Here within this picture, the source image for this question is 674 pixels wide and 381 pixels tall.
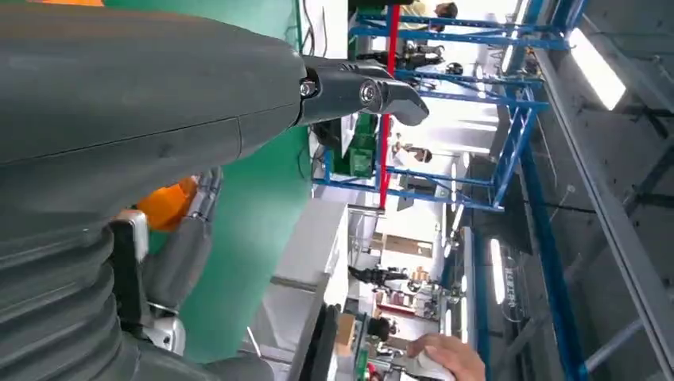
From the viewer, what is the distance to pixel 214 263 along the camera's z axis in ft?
2.096
